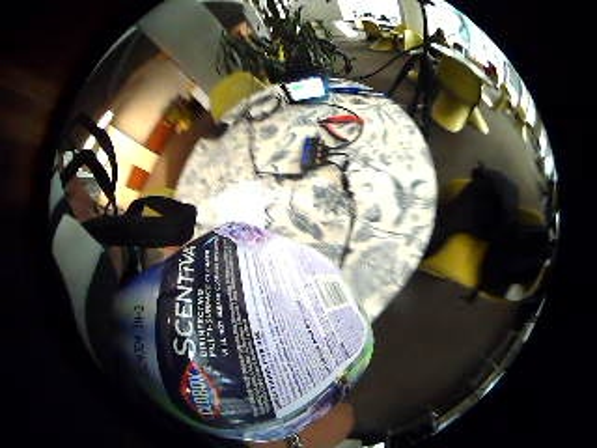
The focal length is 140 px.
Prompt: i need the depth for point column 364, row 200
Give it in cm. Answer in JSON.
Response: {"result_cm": 26.0}

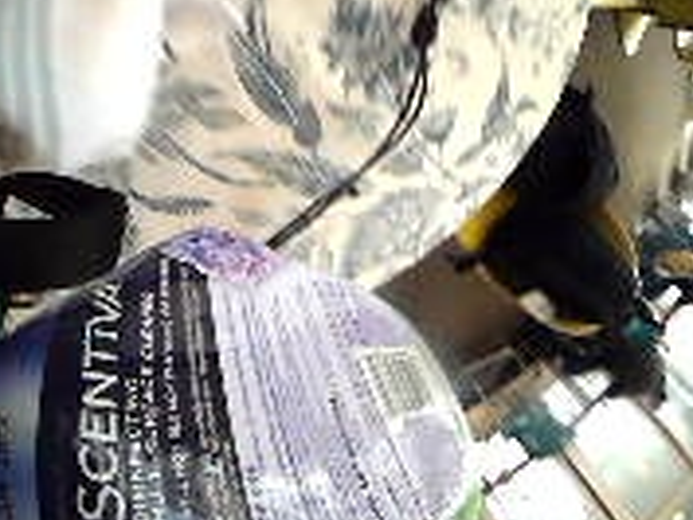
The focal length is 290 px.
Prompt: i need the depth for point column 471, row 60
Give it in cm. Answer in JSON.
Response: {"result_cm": 19.5}

